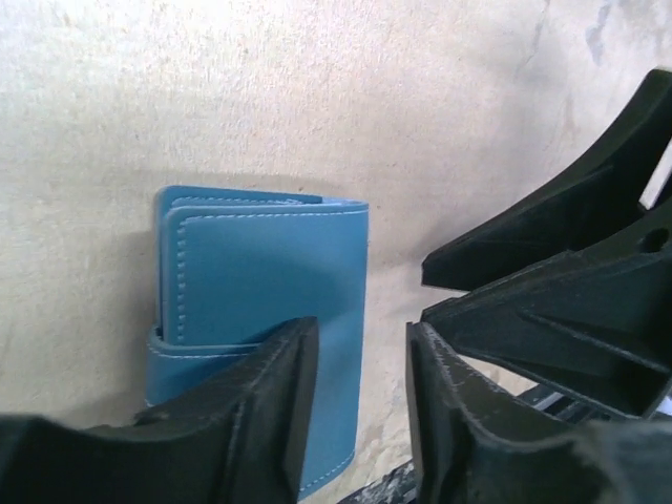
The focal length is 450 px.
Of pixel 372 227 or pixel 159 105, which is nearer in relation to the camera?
pixel 159 105

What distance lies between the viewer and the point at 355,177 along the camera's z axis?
0.184 m

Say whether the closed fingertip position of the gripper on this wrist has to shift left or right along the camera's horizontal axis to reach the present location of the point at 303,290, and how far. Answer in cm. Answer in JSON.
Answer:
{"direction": "left", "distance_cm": 1.8}

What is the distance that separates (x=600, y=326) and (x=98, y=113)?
0.165m

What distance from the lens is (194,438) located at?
61 mm

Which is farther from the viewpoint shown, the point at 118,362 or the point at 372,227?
the point at 372,227

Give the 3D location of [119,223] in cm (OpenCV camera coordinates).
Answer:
(-6.0, -0.8, 13.3)

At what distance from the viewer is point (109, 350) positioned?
0.449 ft

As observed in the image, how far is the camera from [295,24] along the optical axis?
0.156 metres

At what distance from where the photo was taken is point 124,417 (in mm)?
142

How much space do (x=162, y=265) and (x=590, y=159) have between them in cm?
15.8

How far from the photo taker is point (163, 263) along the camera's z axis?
0.115 metres

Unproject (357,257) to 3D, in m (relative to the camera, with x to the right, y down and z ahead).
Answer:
(0.008, 0.002, 0.156)

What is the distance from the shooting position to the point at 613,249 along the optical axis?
0.422 ft

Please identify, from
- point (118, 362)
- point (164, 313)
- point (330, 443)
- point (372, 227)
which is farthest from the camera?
point (372, 227)

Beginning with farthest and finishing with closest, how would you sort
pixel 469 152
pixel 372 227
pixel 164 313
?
pixel 469 152, pixel 372 227, pixel 164 313

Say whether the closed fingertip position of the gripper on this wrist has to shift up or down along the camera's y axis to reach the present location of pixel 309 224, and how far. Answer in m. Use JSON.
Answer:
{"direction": "up", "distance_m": 0.034}

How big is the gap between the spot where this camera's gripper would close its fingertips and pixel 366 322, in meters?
0.054

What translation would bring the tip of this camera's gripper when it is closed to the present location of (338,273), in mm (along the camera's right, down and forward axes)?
(-7, -18, 3)

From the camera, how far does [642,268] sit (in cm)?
13.2

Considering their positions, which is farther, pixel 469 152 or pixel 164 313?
pixel 469 152

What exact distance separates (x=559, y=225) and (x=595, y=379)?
0.061m

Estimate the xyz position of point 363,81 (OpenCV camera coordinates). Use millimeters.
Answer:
(11, -67, 179)

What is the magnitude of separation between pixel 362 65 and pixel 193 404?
0.143 meters

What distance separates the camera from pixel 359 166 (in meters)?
0.184

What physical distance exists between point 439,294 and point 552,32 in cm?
17.7

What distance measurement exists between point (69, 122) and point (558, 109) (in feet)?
0.887
